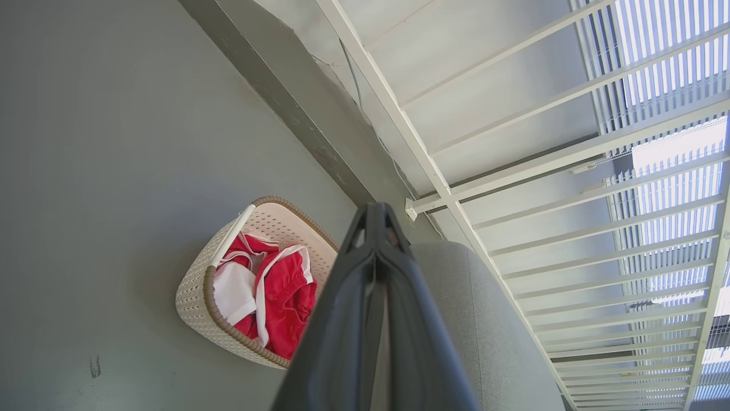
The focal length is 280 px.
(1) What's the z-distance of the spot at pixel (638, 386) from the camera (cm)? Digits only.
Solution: 154.9
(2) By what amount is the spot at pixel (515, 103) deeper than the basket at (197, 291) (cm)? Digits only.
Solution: 64.1
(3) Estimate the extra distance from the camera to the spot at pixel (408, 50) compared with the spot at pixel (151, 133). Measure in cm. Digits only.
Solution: 48.1
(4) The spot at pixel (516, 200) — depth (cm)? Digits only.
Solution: 121.6
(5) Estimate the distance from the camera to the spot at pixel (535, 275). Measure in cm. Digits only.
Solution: 127.2
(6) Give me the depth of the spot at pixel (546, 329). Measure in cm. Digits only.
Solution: 145.2
